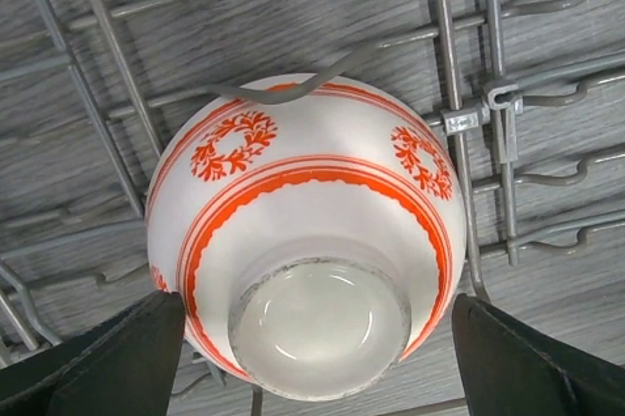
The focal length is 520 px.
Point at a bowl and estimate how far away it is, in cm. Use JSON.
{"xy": [305, 217], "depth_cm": 13.4}
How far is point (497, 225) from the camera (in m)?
0.200
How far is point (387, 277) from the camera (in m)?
0.132
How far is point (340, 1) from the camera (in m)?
0.160
